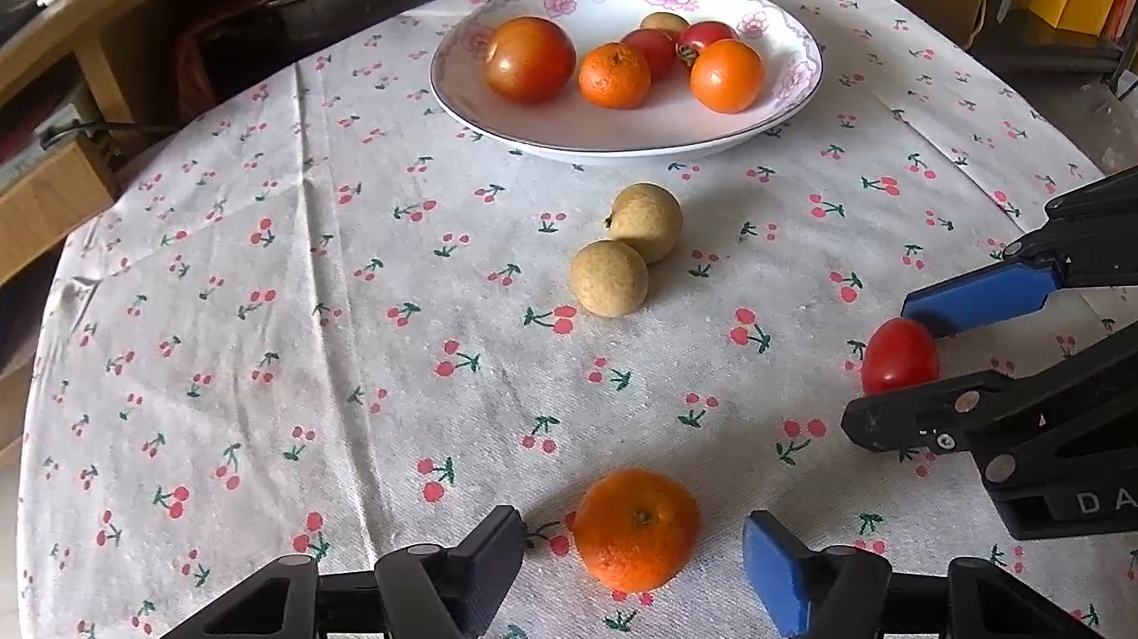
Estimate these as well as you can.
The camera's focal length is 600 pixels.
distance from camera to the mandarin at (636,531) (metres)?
0.138 metres

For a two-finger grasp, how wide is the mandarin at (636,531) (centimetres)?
3.0 centimetres

